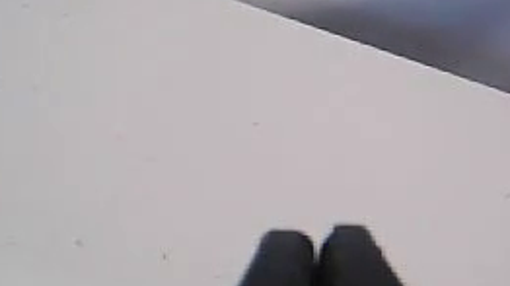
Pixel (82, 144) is 0.000 metres above the tabletop.
